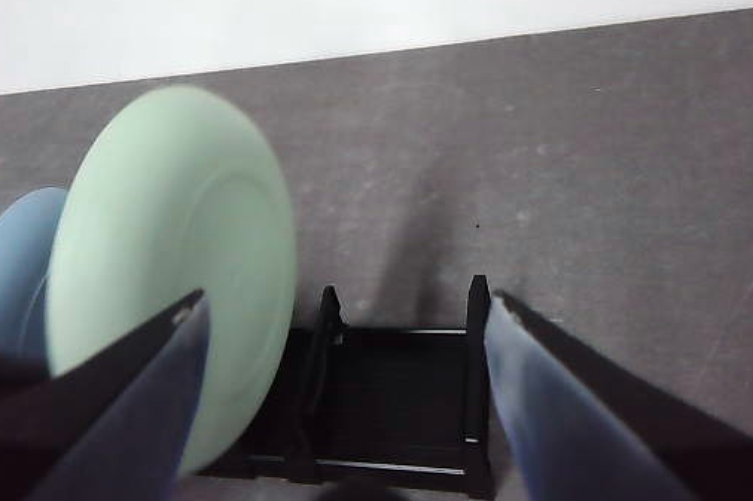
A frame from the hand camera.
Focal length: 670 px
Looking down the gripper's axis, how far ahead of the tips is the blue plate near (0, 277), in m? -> 0.260m.
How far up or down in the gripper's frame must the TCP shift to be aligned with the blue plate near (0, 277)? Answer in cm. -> Down by 13.5cm.
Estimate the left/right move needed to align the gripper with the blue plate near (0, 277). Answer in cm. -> Left by 21.4cm.
